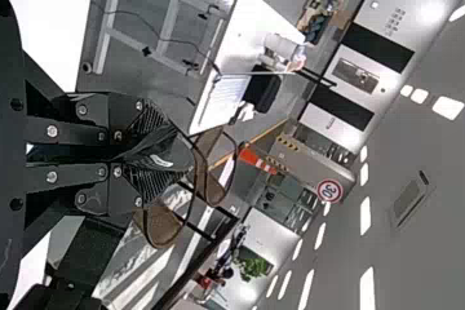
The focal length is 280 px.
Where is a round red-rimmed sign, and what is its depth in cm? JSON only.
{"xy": [330, 187], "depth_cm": 492.5}
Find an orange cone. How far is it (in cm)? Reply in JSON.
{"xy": [248, 158], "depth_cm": 501.2}
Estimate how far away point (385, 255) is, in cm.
375.7
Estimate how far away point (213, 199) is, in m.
2.28
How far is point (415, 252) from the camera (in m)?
3.10
